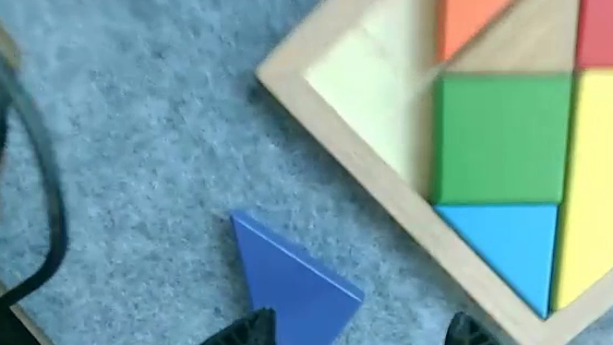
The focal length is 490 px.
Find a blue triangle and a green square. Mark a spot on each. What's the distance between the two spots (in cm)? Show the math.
Blue triangle: at (313, 302), depth ≈ 14.4 cm
Green square: at (501, 125), depth ≈ 13.2 cm
Gap across the image ≈ 7.0 cm
Depth gap = 14.4 − 13.2 = 1.2 cm
Straight-line distance = √(gap across the image² + depth gap²) = √(7.0² + 1.2²) = 7.1 cm
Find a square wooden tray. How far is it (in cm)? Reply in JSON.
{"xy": [355, 72], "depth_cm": 13.8}
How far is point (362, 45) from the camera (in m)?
0.14
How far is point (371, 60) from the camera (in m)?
0.14
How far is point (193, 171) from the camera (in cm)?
14.5
